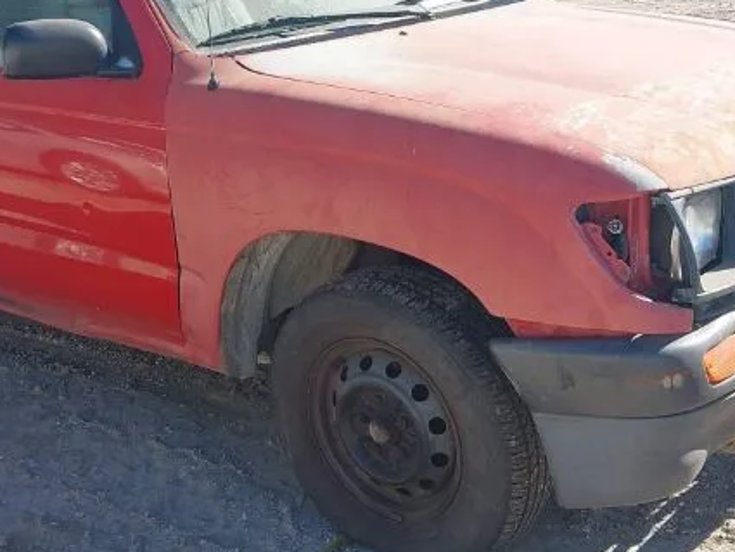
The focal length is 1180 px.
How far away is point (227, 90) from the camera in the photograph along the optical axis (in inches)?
133

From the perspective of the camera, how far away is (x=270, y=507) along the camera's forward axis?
3.78 m

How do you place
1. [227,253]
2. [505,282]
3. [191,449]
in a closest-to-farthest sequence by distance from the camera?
1. [505,282]
2. [227,253]
3. [191,449]

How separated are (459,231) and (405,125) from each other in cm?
31

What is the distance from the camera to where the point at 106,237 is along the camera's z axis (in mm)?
3801

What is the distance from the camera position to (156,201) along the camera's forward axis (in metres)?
3.60

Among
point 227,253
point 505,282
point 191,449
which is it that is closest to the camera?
point 505,282

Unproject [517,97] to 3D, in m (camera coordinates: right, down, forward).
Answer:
(0.39, -0.47, 3.13)

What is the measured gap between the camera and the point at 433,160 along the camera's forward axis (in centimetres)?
297

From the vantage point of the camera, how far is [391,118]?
3067 mm

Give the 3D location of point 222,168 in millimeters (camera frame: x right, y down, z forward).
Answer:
(-419, -309, 3381)

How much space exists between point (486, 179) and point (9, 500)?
6.60 ft

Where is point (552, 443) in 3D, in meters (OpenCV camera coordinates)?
(0.45, 0.41, 3.00)

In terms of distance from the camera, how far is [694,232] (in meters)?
2.91

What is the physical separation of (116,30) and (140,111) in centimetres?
32

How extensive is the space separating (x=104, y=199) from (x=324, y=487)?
1.14m

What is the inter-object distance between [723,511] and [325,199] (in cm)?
154

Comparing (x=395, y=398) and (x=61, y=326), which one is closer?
(x=395, y=398)

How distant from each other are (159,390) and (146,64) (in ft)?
5.00

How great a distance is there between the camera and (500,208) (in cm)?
289

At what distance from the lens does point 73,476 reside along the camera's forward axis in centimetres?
400

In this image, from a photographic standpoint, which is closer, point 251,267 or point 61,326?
point 251,267
